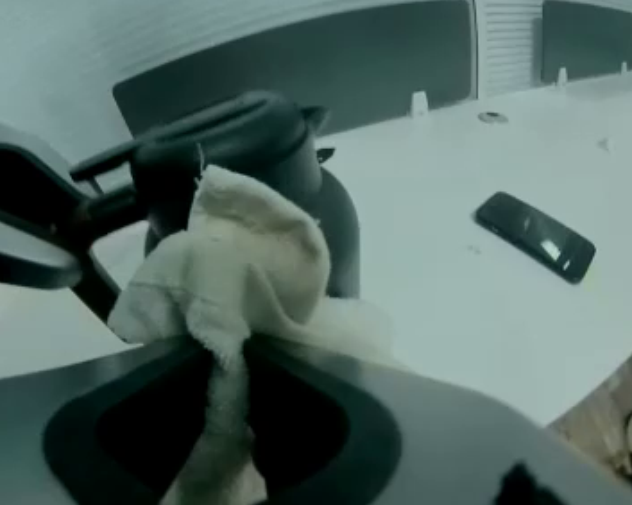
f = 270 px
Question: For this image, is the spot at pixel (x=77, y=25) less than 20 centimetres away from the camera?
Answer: nope

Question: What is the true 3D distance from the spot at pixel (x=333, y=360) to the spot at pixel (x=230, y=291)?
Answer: 4.6 centimetres

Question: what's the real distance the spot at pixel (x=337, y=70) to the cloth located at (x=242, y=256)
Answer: 53.7 centimetres

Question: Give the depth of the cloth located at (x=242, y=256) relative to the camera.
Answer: 10.5 centimetres

